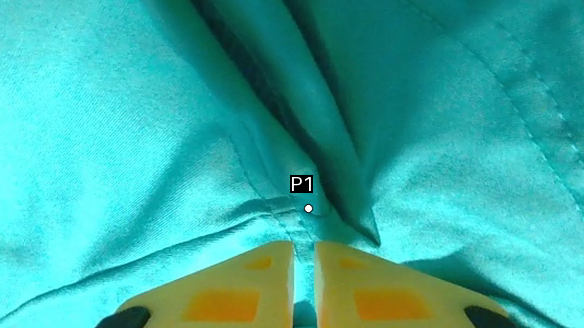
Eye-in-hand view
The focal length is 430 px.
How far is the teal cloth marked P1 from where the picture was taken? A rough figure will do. approximately 0.11 m
